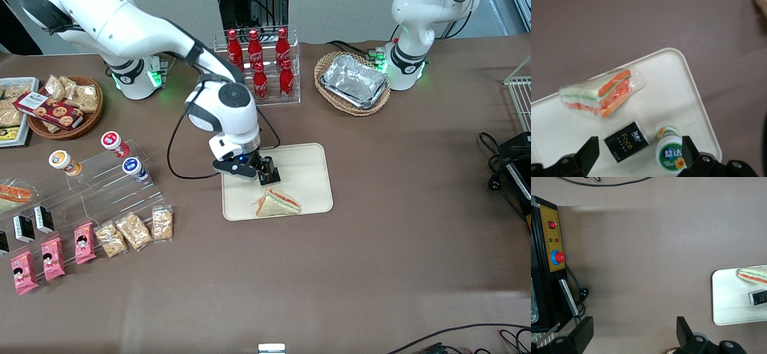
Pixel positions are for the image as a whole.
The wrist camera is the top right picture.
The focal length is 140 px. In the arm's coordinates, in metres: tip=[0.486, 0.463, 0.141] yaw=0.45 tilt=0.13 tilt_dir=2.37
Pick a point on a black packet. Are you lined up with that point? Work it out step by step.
Black packet: at (626, 141)
Where the gripper would land: (649, 113)
Offset right in the image ≈ -0.043 m
Offset up in the image ≈ -0.047 m
Image right, in the arm's axes = (cos(yaw), sin(yaw)) = (cos(0.45), sin(0.45)) = (0.900, 0.435)
Image up, in the arm's axes = (-sin(yaw), cos(yaw)) = (-0.435, 0.900)
Move = offset right × image right + offset up × image up = -0.043 × (0.900, 0.435) + (-0.047) × (-0.435, 0.900) = (-0.018, -0.061) m
Target = tip + move = (0.486, 0.463) + (-0.018, -0.061) = (0.468, 0.402) m
Length of the move = √((-0.018)² + (-0.061)²) = 0.064 m
Lined up (within 0.02 m)? 0.064 ≥ 0.02, so no
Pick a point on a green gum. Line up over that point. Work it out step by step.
Green gum: at (670, 151)
Where the gripper would land: (649, 113)
Offset right in the image ≈ 0.036 m
Offset up in the image ≈ -0.043 m
Image right, in the arm's axes = (cos(yaw), sin(yaw)) = (cos(0.45), sin(0.45)) = (0.900, 0.435)
Image up, in the arm's axes = (-sin(yaw), cos(yaw)) = (-0.435, 0.900)
Move = offset right × image right + offset up × image up = 0.036 × (0.900, 0.435) + (-0.043) × (-0.435, 0.900) = (0.051, -0.023) m
Target = tip + move = (0.486, 0.463) + (0.051, -0.023) = (0.537, 0.440) m
Length of the move = √(0.051² + (-0.023)²) = 0.056 m
Lined up before moving (within 0.02 m)? 0.056 ≥ 0.02, so no
